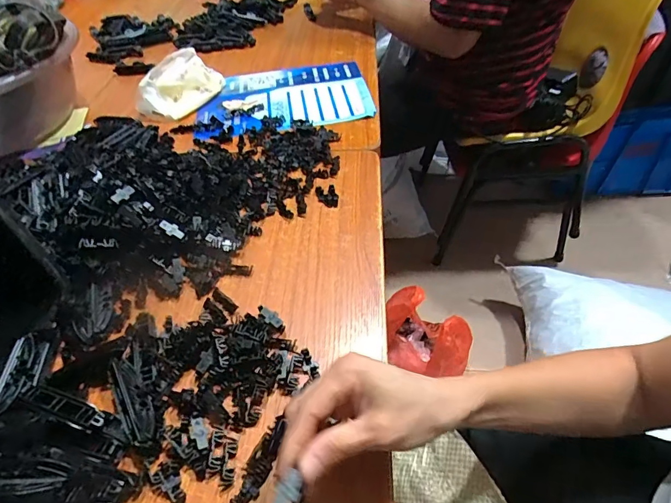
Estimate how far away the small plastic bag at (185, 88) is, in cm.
68.5
